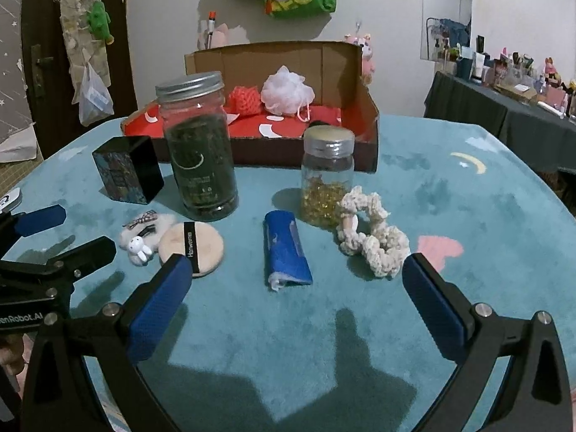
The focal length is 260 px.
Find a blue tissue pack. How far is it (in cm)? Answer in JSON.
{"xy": [287, 251], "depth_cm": 17.5}
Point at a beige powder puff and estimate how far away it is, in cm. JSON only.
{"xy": [191, 243], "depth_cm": 18.5}
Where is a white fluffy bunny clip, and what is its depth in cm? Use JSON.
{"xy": [142, 233], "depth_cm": 19.5}
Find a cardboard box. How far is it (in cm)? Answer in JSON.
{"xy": [274, 60], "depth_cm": 47.5}
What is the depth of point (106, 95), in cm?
100.1
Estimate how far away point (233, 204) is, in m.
0.24
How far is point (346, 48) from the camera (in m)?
0.44
